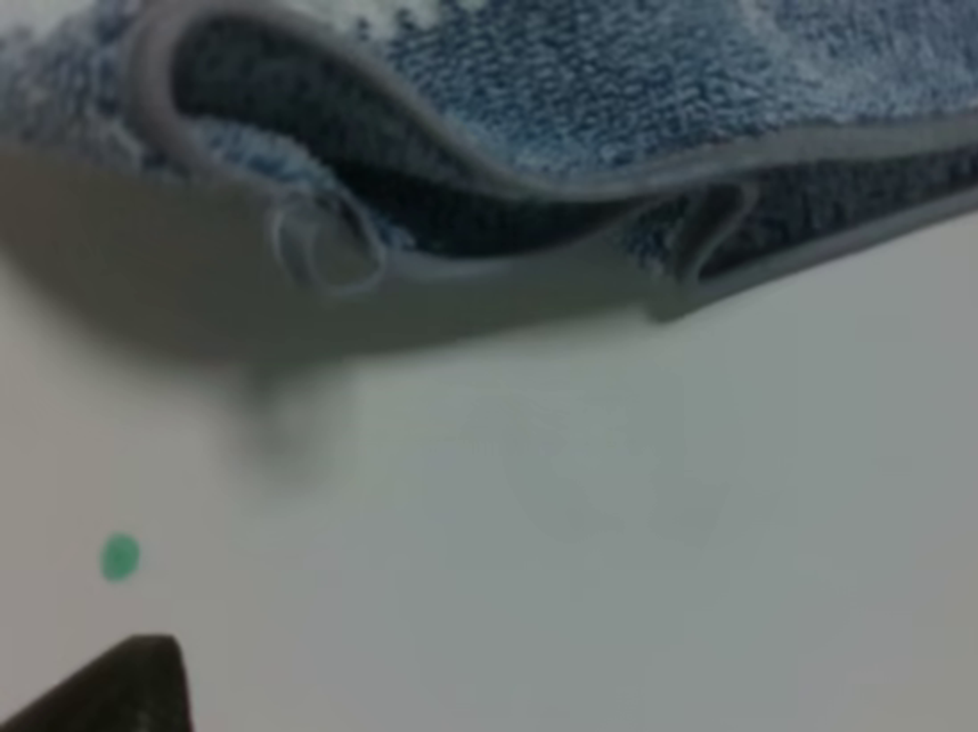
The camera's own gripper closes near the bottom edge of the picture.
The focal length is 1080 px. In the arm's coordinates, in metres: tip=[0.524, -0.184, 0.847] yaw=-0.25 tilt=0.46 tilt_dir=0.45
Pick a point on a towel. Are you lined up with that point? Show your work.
Towel: pixel (750, 141)
Going straight down, the gripper lands at: (391, 534)
Offset right in the image ≈ 0.052 m
Offset up in the image ≈ 0.072 m
Image right, in the arm's axes = (cos(yaw), sin(yaw)) = (cos(-0.25), sin(-0.25)) = (0.969, -0.247)
Image up, in the arm's axes = (-sin(yaw), cos(yaw)) = (0.247, 0.969)
Move = offset right · image right + offset up · image up = 0.052 · (0.969, -0.247) + 0.072 · (0.247, 0.969) = (0.068, 0.057) m
New position = tip + move = (0.524, -0.184) + (0.068, 0.057) = (0.592, -0.127) m
Length of the move = √(0.068² + 0.057²) = 0.089 m
Lined up (within 0.02 m)? 0.089 ≥ 0.02, so no
